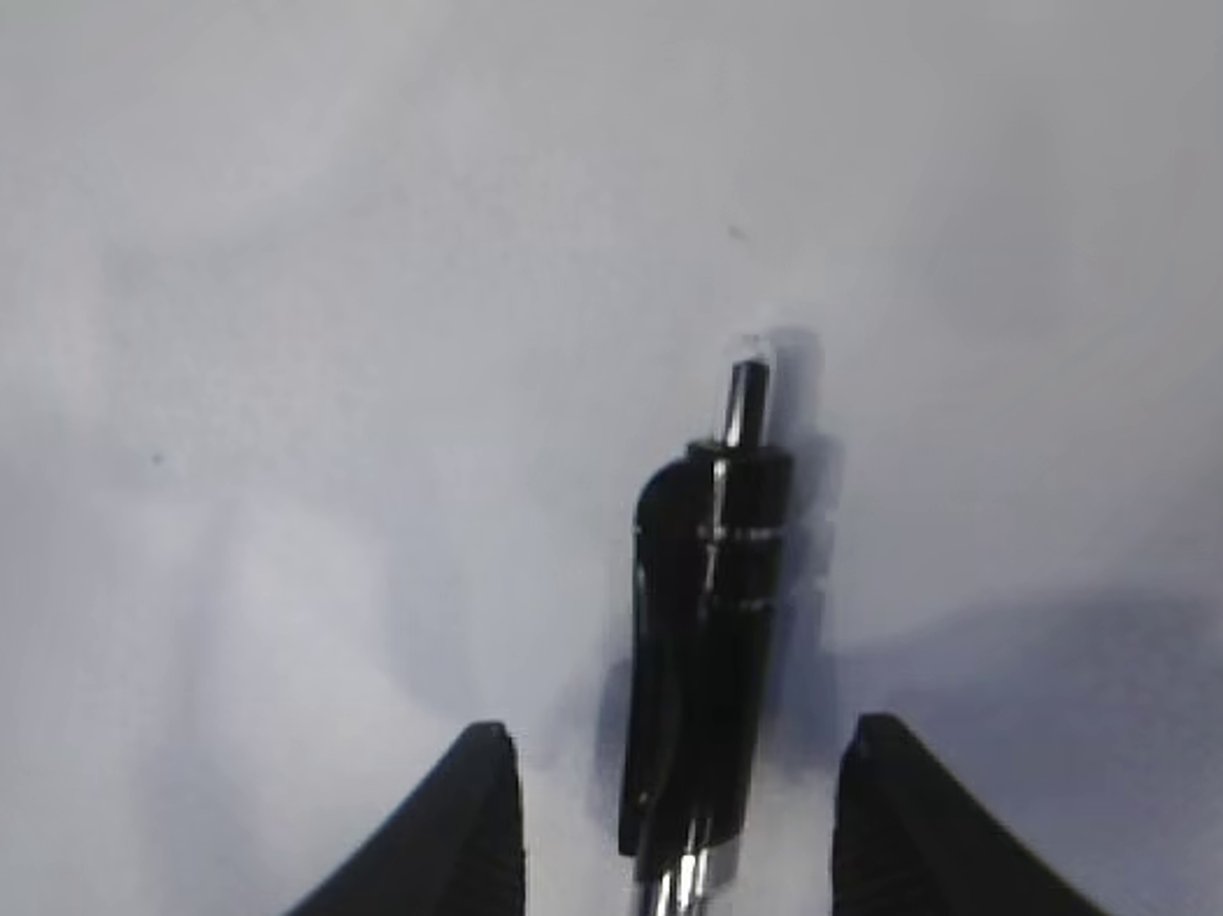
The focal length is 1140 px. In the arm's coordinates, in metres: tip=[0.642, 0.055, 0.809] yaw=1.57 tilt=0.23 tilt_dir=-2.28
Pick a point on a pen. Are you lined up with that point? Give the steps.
Pen: at (710, 512)
Where the gripper would land: (672, 744)
Error right in the picture ≈ 0.004 m
Error up in the picture ≈ 0.026 m
Picture right, in the arm's axes = (cos(yaw), sin(yaw)) = (cos(1.57), sin(1.57)) = (0.001, 1.000)
Picture up, in the arm's axes = (-sin(yaw), cos(yaw)) = (-1.000, 0.001)
Move = error right × picture right + error up × picture up = 0.004 × (0.001, 1.000) + 0.026 × (-1.000, 0.001) = (-0.026, 0.004) m
Goal = tip + move = (0.642, 0.055) + (-0.026, 0.004) = (0.616, 0.059) m
Length of the move = √((-0.026)² + 0.004²) = 0.026 m
Lined up (within 0.02 m)? 0.026 ≥ 0.02, so no
